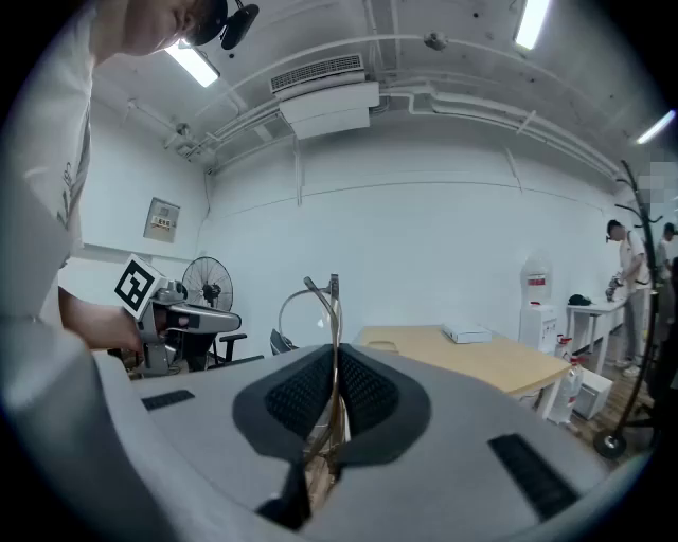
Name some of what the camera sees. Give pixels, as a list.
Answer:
- glasses (316, 308)

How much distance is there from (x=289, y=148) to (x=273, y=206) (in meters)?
0.900

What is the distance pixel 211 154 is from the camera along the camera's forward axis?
1.698 meters

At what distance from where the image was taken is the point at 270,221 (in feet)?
5.827

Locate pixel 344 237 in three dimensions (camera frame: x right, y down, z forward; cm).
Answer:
(4.3, -29.5, 155.0)

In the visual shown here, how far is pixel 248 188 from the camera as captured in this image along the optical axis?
1933 mm

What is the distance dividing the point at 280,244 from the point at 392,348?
1.501 metres

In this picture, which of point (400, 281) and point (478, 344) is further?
point (400, 281)

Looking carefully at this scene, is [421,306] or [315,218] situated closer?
[421,306]

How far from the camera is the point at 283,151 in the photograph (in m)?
1.855

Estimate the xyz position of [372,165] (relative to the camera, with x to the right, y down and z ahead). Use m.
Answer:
(0.354, -1.133, 1.578)

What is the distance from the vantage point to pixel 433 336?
0.990m

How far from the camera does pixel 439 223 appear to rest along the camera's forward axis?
135.4 cm

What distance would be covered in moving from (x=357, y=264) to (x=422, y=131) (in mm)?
1852

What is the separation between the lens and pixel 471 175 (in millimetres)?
1301

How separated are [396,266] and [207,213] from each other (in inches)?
114.43

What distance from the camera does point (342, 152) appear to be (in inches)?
66.34

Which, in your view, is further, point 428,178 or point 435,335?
point 428,178
